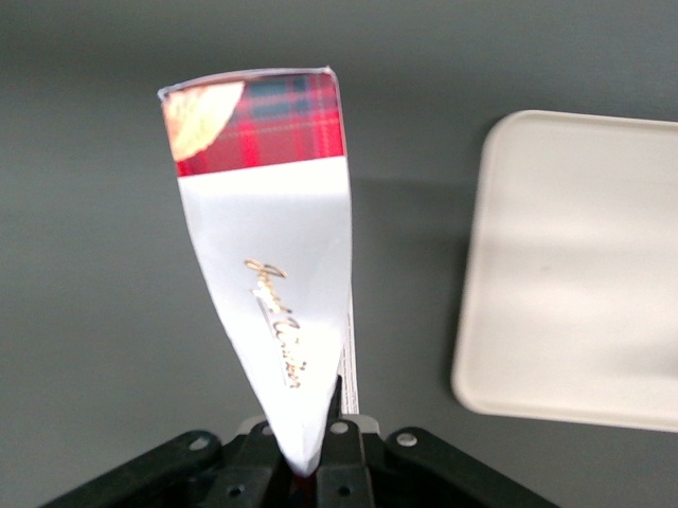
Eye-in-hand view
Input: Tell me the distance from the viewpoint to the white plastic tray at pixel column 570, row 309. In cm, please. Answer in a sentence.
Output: It's about 36.4cm away.
